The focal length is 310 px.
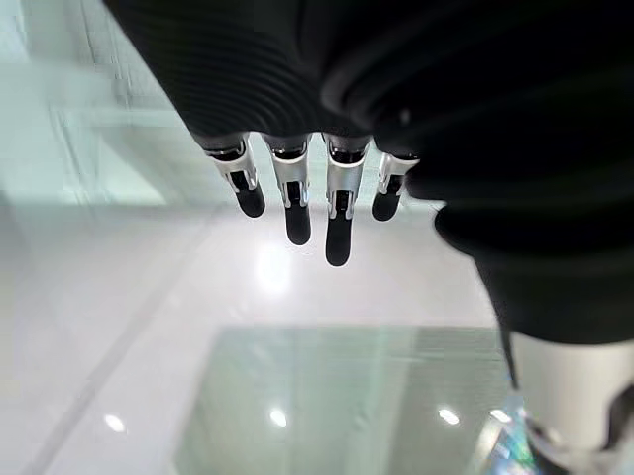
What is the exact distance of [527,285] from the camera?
0.319 feet

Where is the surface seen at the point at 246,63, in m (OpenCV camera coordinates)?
(-0.015, -0.038, 0.062)

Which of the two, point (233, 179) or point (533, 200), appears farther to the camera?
point (233, 179)

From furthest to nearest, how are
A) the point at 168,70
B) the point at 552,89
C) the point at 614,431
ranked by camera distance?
the point at 614,431, the point at 168,70, the point at 552,89

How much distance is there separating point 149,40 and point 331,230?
0.127 m

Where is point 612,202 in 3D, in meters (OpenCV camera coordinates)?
(0.063, -0.012, 0.068)

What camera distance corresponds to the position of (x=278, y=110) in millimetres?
74

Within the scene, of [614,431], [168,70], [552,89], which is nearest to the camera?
[552,89]

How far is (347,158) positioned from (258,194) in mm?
58

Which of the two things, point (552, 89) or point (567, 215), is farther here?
point (567, 215)

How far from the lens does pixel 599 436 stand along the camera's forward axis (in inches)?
5.40

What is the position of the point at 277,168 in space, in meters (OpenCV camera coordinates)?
(-0.022, -0.042, 0.149)

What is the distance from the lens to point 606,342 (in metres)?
0.104

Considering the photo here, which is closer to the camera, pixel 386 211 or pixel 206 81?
pixel 206 81

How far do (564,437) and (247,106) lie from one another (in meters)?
0.190

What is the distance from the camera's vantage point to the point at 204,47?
0.057 metres

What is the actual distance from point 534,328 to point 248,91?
12.0cm

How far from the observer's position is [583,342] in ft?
0.350

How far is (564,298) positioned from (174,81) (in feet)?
0.397

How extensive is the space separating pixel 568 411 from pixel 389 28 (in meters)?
0.164

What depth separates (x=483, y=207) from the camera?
0.080 meters

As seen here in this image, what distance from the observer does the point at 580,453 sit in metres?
0.145

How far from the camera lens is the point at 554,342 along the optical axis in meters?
0.114
